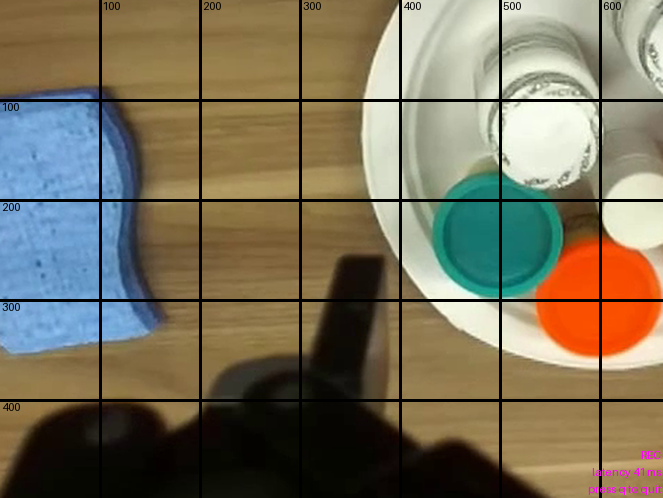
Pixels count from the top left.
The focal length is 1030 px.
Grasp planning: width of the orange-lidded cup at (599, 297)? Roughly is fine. 5 centimetres
